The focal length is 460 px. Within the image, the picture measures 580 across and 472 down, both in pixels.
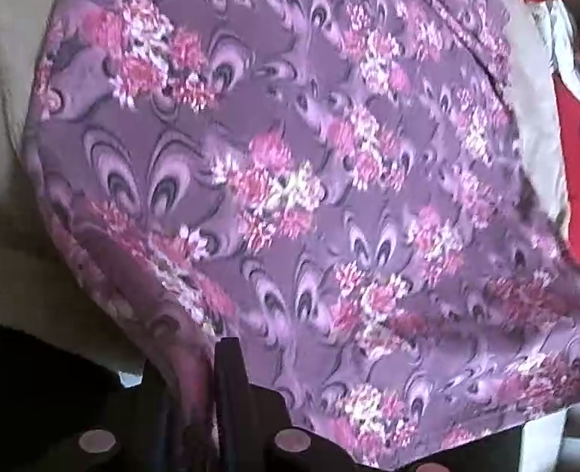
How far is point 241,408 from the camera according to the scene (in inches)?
3.64

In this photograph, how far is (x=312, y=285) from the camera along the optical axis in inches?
10.18

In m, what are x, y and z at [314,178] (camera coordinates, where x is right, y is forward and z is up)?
(0.014, 0.263, 0.033)

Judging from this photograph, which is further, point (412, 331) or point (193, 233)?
point (412, 331)

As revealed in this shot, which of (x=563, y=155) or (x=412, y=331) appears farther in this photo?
(x=563, y=155)

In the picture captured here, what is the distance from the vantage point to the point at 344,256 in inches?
10.86

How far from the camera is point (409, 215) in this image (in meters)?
0.33

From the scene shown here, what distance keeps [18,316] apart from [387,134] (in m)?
0.26

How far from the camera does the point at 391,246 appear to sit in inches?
12.12

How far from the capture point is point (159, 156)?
0.20 metres

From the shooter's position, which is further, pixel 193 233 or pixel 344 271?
pixel 344 271

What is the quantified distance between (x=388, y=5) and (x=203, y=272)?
0.28 meters

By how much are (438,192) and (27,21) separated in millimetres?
316

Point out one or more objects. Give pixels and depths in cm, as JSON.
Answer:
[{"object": "purple floral garment", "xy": [290, 163], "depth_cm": 25.1}]

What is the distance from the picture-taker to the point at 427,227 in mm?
342

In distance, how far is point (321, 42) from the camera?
0.28 metres

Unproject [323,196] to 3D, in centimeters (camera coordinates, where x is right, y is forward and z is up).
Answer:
(2.0, 26.7, 2.3)

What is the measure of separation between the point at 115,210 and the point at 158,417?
4.66 inches
